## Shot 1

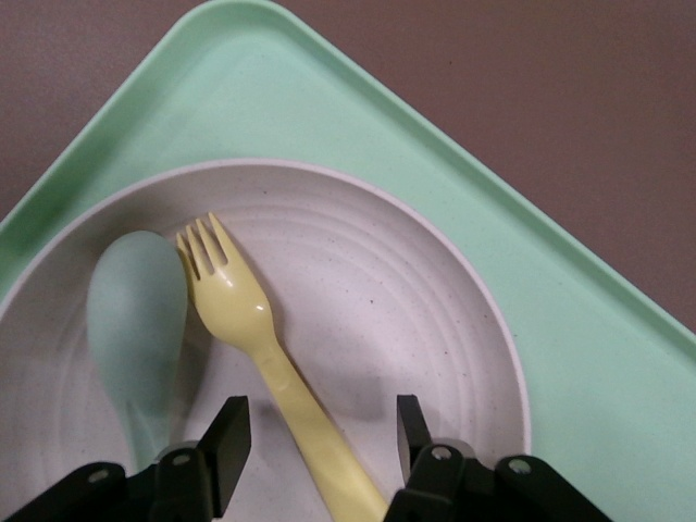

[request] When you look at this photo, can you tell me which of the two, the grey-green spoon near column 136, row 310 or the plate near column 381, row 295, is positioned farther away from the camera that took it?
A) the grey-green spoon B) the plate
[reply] B) the plate
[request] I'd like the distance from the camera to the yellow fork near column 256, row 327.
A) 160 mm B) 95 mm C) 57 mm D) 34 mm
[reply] A) 160 mm
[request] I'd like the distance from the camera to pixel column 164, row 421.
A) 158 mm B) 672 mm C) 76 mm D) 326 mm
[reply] A) 158 mm
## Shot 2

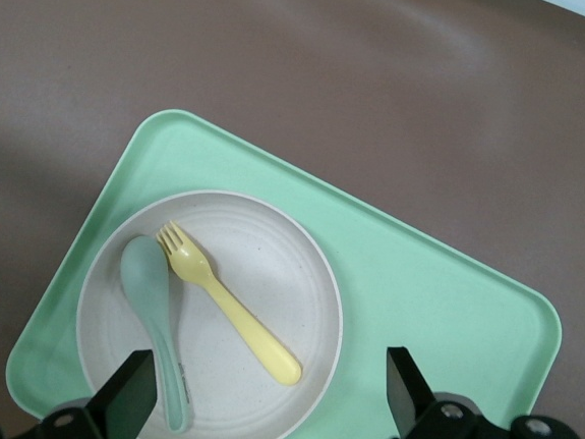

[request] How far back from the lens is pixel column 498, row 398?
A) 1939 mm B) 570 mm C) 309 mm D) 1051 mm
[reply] C) 309 mm
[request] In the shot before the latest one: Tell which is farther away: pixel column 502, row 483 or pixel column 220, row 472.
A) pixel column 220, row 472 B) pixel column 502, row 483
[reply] A) pixel column 220, row 472
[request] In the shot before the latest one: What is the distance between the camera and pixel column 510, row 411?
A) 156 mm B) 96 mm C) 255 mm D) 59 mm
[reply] A) 156 mm
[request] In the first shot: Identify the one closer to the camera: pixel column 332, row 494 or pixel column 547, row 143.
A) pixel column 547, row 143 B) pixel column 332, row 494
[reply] B) pixel column 332, row 494
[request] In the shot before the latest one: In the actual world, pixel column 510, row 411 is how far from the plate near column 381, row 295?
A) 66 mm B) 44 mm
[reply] A) 66 mm
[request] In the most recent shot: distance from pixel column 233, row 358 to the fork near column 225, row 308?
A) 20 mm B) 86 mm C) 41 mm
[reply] C) 41 mm
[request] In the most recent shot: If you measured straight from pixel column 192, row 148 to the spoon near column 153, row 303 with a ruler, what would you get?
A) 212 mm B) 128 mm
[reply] B) 128 mm
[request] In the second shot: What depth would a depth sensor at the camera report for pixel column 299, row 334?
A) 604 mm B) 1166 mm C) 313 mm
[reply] C) 313 mm
